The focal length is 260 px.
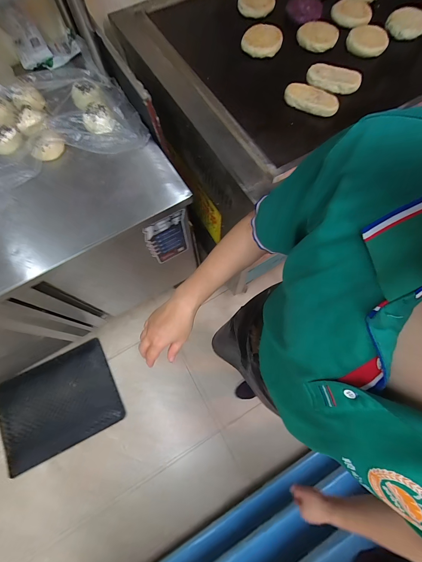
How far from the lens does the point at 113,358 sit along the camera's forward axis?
4.615 ft

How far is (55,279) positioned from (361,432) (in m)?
0.82

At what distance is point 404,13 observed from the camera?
2.612 feet

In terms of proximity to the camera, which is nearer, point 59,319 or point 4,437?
point 59,319

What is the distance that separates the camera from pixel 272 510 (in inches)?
37.68

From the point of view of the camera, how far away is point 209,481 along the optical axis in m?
1.26

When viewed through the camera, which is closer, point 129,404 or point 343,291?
point 343,291

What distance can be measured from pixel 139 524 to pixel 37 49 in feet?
6.56

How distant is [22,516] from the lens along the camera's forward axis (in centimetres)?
117.2

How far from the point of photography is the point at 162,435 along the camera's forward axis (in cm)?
130.6

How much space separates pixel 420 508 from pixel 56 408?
1541 millimetres

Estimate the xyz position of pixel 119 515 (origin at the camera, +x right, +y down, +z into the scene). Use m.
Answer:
(-0.430, 1.101, 1.200)

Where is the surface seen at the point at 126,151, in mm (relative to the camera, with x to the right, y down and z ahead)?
(-254, -389, 766)

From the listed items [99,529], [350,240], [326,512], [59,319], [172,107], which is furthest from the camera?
[99,529]

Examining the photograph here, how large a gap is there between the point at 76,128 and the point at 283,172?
63.3cm

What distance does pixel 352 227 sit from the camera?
0.21 m

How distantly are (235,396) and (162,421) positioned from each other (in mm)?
400

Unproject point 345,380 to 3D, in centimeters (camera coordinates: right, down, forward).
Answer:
(12.3, 9.1, 23.3)

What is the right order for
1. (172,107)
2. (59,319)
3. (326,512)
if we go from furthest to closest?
(59,319) > (172,107) > (326,512)

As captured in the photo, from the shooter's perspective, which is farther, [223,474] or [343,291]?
[223,474]

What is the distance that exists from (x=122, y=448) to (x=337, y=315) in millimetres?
1437

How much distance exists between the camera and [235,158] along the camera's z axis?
0.66 metres

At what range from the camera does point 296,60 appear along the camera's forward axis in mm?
751
